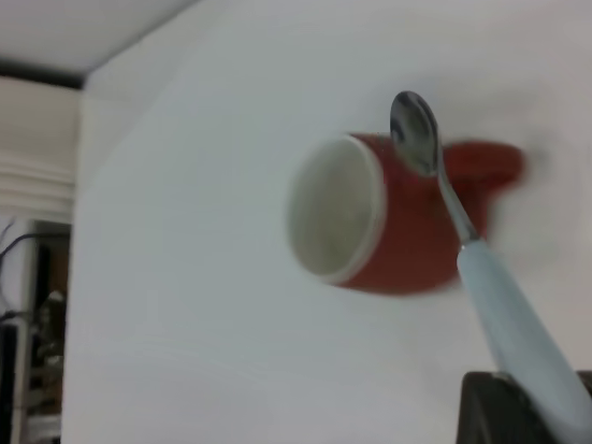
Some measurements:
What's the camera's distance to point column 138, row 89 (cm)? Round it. 73
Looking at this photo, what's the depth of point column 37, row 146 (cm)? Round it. 81
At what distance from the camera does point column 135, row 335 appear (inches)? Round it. 27
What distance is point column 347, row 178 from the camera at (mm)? 339
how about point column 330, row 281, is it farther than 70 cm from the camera No.
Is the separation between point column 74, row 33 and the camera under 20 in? No.
